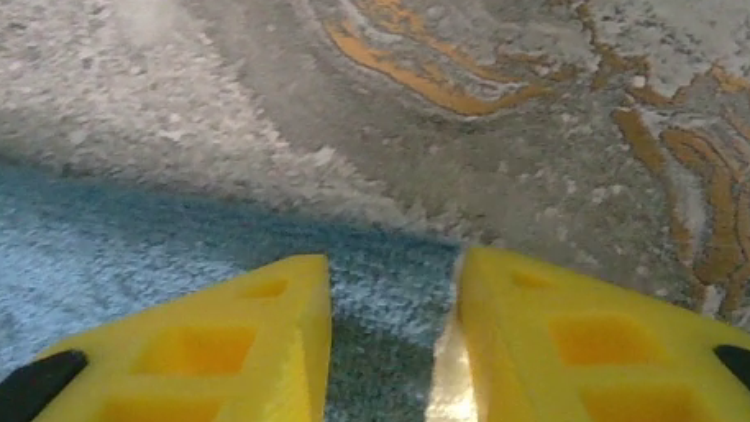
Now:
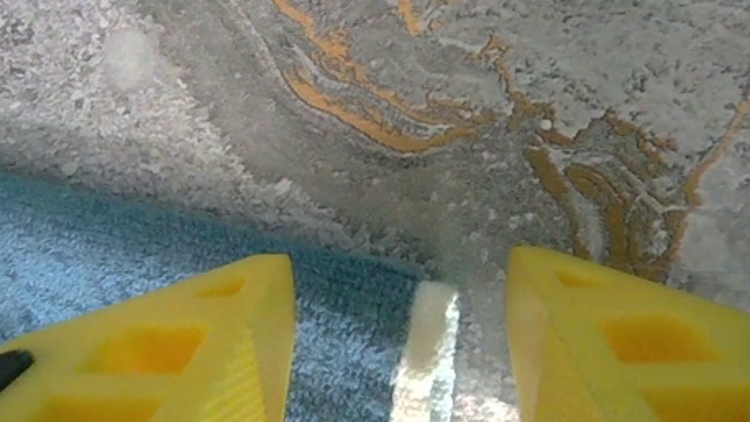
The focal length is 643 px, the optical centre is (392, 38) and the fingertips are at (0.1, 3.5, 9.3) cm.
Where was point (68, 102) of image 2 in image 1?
[75, 61]
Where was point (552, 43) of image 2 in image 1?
out of view
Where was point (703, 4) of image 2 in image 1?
out of view
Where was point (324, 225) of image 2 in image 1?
[372, 200]
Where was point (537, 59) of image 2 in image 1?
[629, 5]
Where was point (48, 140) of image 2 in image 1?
[53, 104]
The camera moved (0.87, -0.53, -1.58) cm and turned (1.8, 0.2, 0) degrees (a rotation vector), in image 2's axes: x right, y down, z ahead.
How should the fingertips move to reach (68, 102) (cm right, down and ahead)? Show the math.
Match in image 1: (75, 61)
Lens distortion: small
With the camera's turn undone = (75, 61) rotated by (-1.8, -0.2, 0) degrees = (72, 81)
Parallax in y = 81 − 102 = -21 px
Pixels from centre = 81 − 38 = 43 px
Depth = (focal length × move down − pixels from centre × move ahead) / parallax = (643 × (-0.53) − 43 × (-1.58)) / (-21) = (-340.79 − (-67.94)) / (-21) = -272.85 / (-21) = 13.0 cm
Right of the camera = (x − centre x) × depth / focal length = (68 − 392) × 13.0 / 643 = -6.6 cm
Down from the camera = (y − centre y) × depth / focal length = (102 − 38) × 13.0 / 643 = 1.3 cm
From the fingertips = (right, down, depth) − fingertips = (-6.6, 1.3, 13.0) − (0.1, 3.5, 9.3) = (-6.7, -2.2, 3.7) cm
Between the fingers? no
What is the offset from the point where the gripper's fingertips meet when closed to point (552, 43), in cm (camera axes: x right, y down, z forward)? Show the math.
Match in image 1: out of view, so can't triangulate
Depth ≈ 10.3 cm
Right of the camera = (x − centre x) × depth / focal length = (552 − 392) × 10.3 / 643 = 2.6 cm
Down from the camera = (y − centre y) × depth / focal length = (43 − 38) × 10.3 / 643 = 0.1 cm
From the fingertips = (right, down, depth) − fingertips = (2.6, 0.1, 10.3) − (0.1, 3.5, 9.3) = (2.5, -3.4, 1.0) cm
Between the fingers? no
